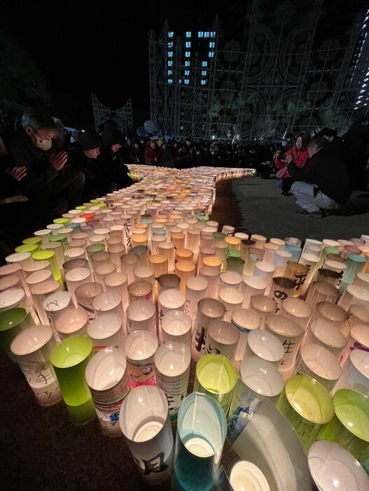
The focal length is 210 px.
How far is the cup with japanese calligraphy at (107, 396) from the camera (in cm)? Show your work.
Edge pixels: (104, 348), (114, 435)
Physical size: about 31.3 cm
Apparent size = sqrt((114 - 104)^2 + (435 - 348)^2) = 88 px
Depth = focal length * physical size / apparent size = 210 * 31.3 / 88 = 74.7 cm
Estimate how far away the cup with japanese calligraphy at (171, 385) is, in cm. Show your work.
Edge pixels: (172, 342), (172, 420)
Physical size: about 28.2 cm
Apparent size = 420 - 342 = 78 px
Depth = focal length * physical size / apparent size = 210 * 28.2 / 78 = 75.9 cm
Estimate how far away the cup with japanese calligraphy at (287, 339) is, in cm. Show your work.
Edge pixels: (271, 314), (292, 368)
Physical size: about 24.3 cm
Apparent size = sqrt((292 - 271)^2 + (368 - 314)^2) = 58 px
Depth = focal length * physical size / apparent size = 210 * 24.3 / 58 = 88.0 cm
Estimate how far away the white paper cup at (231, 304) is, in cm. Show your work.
Edge pixels: (229, 287), (229, 321)
Physical size: about 17.5 cm
Apparent size = 321 - 287 = 34 px
Depth = focal length * physical size / apparent size = 210 * 17.5 / 34 = 108.1 cm
